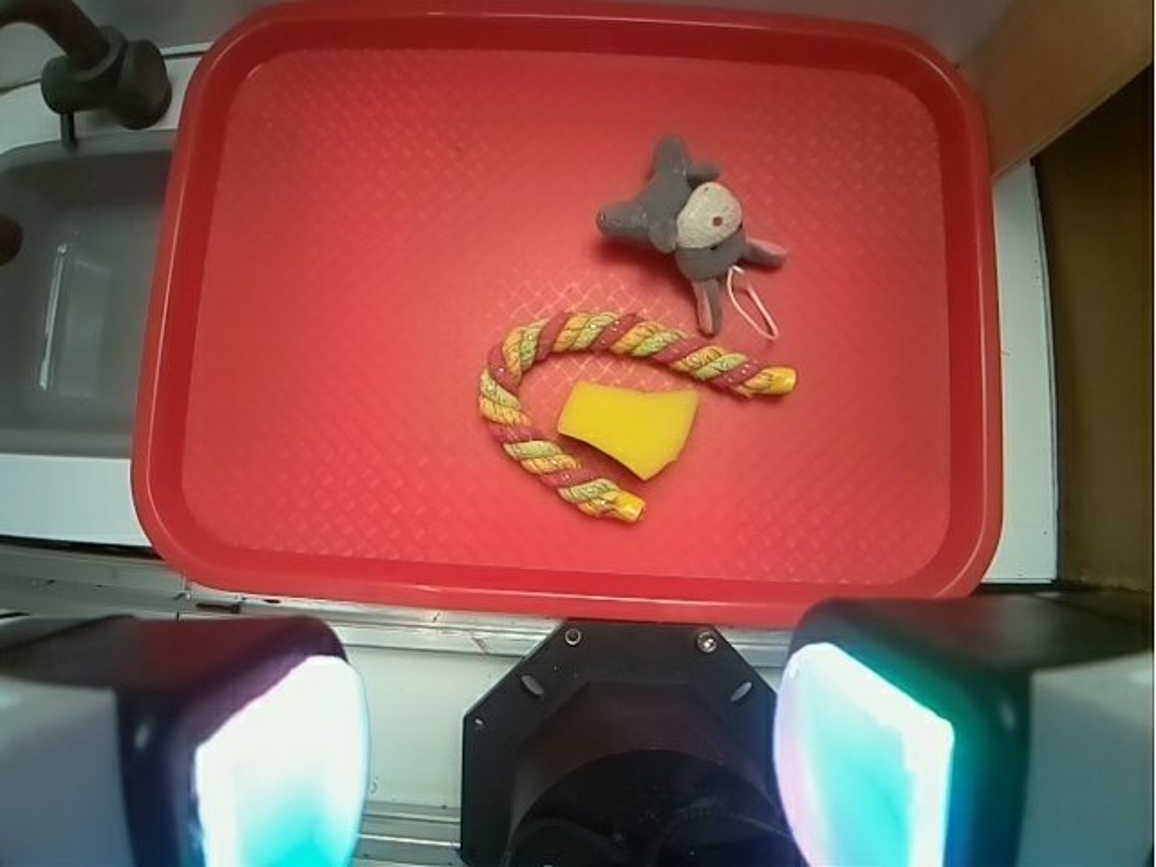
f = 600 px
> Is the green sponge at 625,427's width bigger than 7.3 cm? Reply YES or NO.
NO
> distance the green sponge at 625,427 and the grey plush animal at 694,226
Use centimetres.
9.7 cm
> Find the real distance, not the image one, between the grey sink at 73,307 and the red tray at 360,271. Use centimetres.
17.3 cm
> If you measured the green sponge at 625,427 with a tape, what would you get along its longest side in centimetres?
6.0 cm
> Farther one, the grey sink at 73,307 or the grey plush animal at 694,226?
the grey sink
